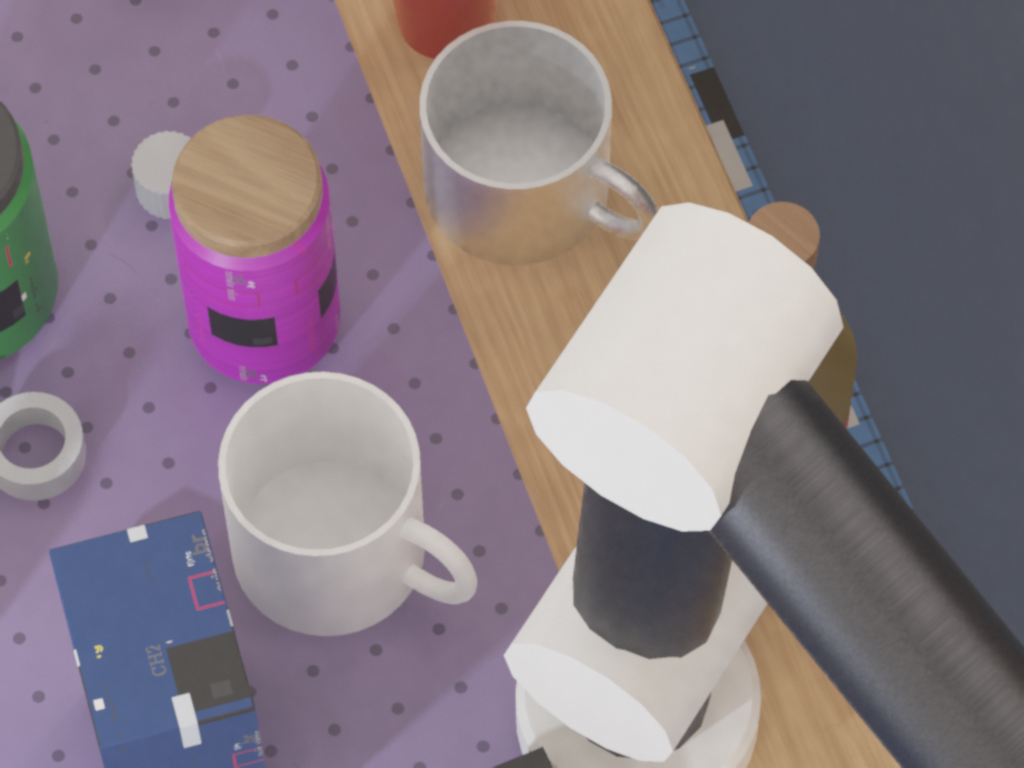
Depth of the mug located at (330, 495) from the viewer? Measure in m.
2.1 m
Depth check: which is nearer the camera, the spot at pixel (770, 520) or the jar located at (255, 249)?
the spot at pixel (770, 520)
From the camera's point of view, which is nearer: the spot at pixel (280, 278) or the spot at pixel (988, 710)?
the spot at pixel (988, 710)
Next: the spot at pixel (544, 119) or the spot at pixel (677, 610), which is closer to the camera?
the spot at pixel (677, 610)
